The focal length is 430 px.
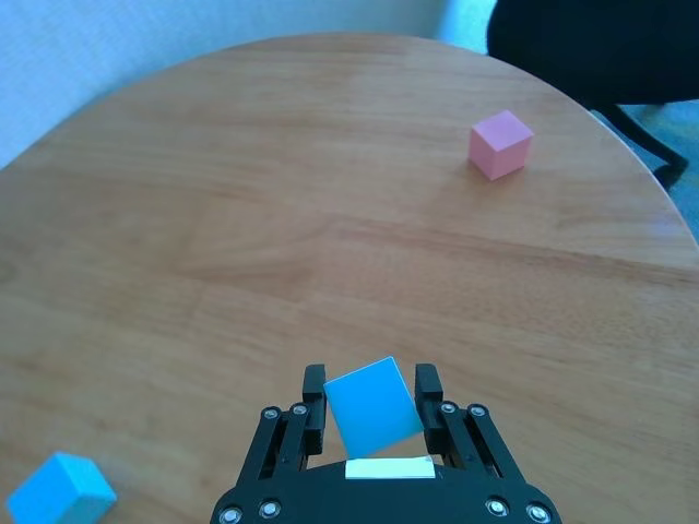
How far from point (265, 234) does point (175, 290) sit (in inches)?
3.00

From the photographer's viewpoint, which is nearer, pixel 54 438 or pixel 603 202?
pixel 54 438

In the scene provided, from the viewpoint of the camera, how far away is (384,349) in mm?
257

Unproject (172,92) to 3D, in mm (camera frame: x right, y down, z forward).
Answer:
(-178, -179, 438)

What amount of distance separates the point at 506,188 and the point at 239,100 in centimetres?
26.2

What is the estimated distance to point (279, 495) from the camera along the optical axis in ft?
0.32

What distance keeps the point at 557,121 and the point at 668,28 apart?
69.2cm

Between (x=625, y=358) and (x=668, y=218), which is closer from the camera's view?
(x=625, y=358)

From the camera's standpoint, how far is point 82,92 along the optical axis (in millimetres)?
451

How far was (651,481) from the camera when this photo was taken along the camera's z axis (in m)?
0.20

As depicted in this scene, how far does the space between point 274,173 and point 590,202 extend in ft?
0.77

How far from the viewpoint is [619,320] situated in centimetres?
24.4

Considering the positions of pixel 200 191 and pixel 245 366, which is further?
pixel 200 191

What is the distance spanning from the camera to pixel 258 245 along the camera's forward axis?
31.5cm

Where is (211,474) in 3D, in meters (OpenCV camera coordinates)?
(-0.074, 0.115, 0.235)

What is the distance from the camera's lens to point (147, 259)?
0.33m

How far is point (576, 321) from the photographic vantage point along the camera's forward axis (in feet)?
0.81
